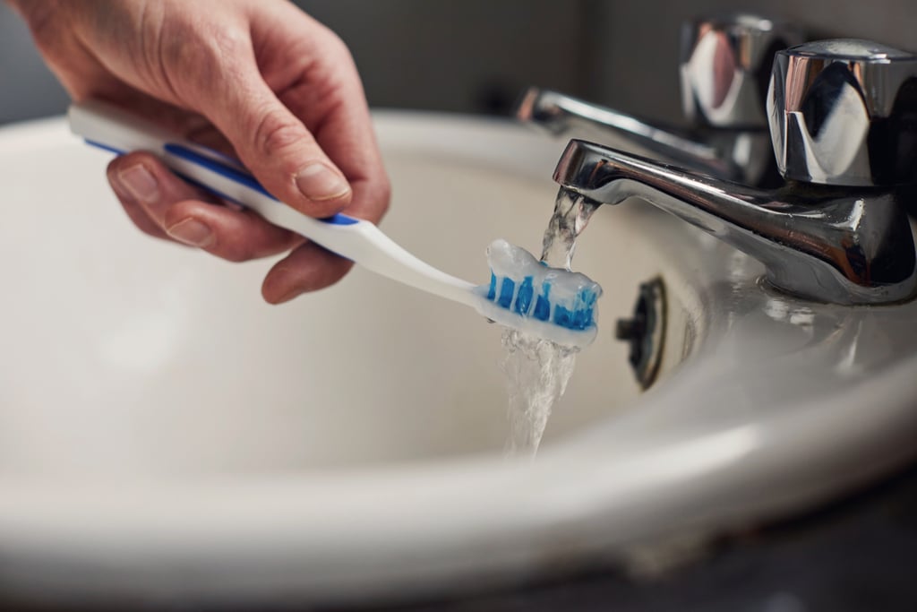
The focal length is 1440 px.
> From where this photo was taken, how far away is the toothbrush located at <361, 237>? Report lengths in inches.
18.2 in
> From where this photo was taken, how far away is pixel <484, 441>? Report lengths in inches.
22.4 in
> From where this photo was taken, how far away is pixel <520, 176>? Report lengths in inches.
23.3 in
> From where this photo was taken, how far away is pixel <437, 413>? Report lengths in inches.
23.6 in
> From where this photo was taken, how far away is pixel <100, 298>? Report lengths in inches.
24.6 in
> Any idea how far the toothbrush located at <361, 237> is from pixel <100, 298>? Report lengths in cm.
20.4 cm
